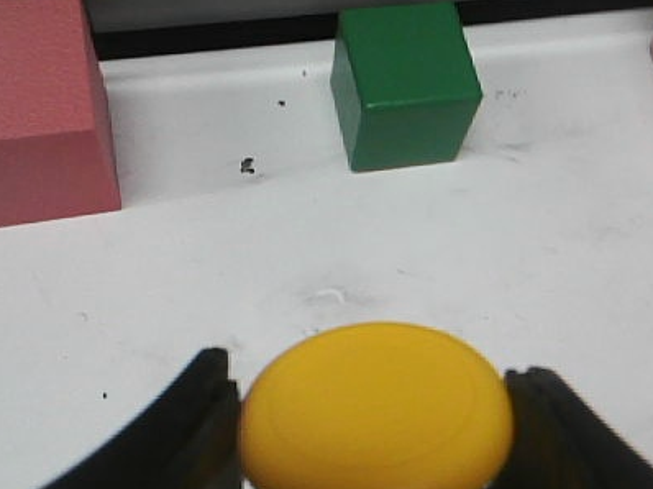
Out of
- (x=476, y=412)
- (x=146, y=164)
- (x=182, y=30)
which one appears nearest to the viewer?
(x=476, y=412)

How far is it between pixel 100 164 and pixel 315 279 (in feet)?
0.303

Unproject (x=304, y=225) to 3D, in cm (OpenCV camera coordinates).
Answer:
(-0.9, -0.8, 33.6)

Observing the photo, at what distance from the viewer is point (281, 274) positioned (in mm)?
326

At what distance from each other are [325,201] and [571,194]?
0.110 m

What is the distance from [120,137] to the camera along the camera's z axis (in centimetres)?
34.7

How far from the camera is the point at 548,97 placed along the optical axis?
37.3 cm

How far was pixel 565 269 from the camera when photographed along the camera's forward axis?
0.336m

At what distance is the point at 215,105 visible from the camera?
1.171 ft

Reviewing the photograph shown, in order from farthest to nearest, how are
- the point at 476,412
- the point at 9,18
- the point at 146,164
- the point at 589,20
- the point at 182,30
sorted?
the point at 589,20 → the point at 182,30 → the point at 146,164 → the point at 9,18 → the point at 476,412

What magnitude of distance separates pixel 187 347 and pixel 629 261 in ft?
0.615

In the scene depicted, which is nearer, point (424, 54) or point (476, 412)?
point (476, 412)

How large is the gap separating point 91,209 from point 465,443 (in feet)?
0.826

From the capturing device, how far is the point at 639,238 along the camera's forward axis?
345 millimetres

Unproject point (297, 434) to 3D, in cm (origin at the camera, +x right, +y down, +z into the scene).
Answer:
(-0.4, 2.5, 10.5)

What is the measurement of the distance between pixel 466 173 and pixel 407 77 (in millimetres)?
61

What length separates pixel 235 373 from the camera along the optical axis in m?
0.308

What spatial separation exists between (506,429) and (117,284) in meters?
0.237

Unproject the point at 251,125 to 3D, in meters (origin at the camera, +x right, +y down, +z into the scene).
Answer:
(-0.032, -0.052, 0.354)

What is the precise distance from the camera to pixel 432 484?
0.099 meters

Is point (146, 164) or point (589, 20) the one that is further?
point (589, 20)

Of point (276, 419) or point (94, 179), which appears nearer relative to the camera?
point (276, 419)

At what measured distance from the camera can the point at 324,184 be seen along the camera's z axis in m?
0.345
